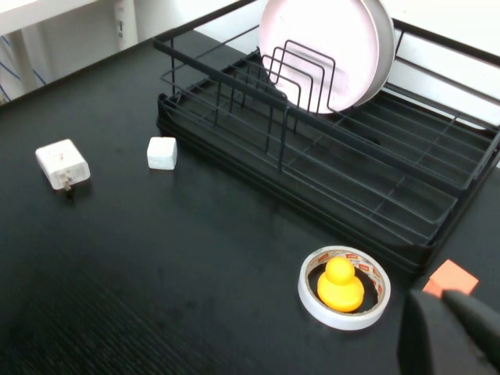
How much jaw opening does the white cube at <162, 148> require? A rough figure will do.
About 4 cm
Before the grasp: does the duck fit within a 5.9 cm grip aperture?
Yes
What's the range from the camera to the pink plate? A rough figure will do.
About 69 cm
